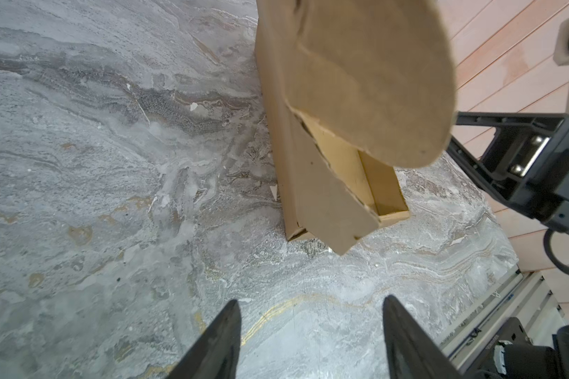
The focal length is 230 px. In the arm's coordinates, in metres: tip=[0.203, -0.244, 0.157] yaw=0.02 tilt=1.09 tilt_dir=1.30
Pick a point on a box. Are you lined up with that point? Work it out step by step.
Box: at (358, 80)
Going straight down, the gripper lands at: (226, 323)
Gap right in the picture ≈ -0.026 m (measured parallel to the ground, though from here the point appears right of the landing spot)
Gap up in the picture ≈ 0.038 m
Picture right, in the arm's axes = (cos(yaw), sin(yaw)) = (cos(0.02), sin(0.02)) = (1.000, 0.020)
Picture up, in the arm's axes = (-sin(yaw), cos(yaw)) = (-0.020, 1.000)
Move = gap right × picture right + gap up × picture up = -0.026 × (1.000, 0.020) + 0.038 × (-0.020, 1.000) = (-0.027, 0.037) m
Goal = tip + move = (0.203, -0.244) + (-0.027, 0.037) = (0.176, -0.207) m
Distance to move = √((-0.027)² + 0.037²) = 0.046 m
Lined up (within 0.02 m)? 0.046 ≥ 0.02, so no
